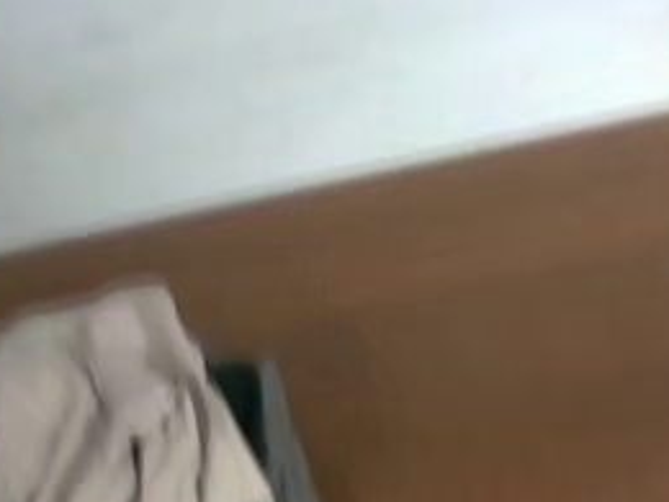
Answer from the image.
Could you estimate how far the spot at pixel (109, 135) is from the camera?
[A] 65 centimeters [B] 128 centimeters
A
Estimate how far from the lens the spot at pixel (137, 405) is.
[A] 22 centimeters [B] 58 centimeters [C] 36 centimeters
C
i need the depth for the spot at pixel (129, 333)
[A] 83 centimeters [B] 41 centimeters
B
For this image, determine the depth of the spot at pixel (420, 148).
[A] 72 centimeters [B] 37 centimeters [C] 139 centimeters
A
The spot at pixel (268, 405) is how far from the camera?
[A] 12 centimeters [B] 24 centimeters [C] 49 centimeters
C
